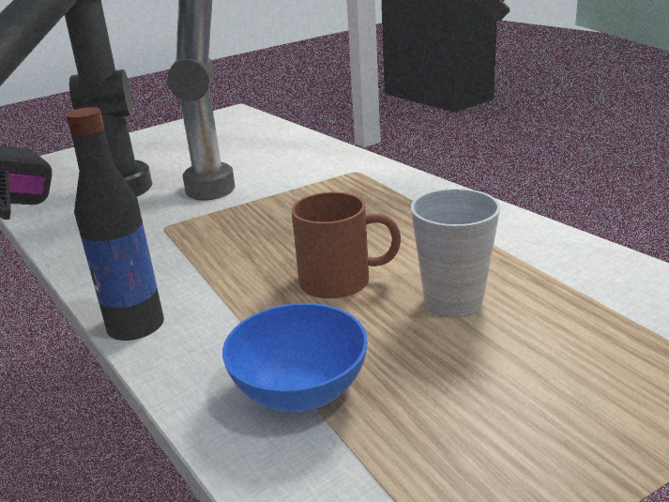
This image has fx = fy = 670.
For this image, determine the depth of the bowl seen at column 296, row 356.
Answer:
The distance from the camera to the bowl seen at column 296, row 356 comes out to 24.9 inches.
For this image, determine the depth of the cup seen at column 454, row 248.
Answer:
The distance from the camera to the cup seen at column 454, row 248 comes out to 24.9 inches.
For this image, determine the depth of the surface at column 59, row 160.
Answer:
The distance from the camera to the surface at column 59, row 160 comes out to 46.9 inches.
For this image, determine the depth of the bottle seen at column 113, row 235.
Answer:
The distance from the camera to the bottle seen at column 113, row 235 comes out to 24.9 inches.
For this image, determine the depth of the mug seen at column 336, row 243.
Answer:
The distance from the camera to the mug seen at column 336, row 243 comes out to 27.5 inches.
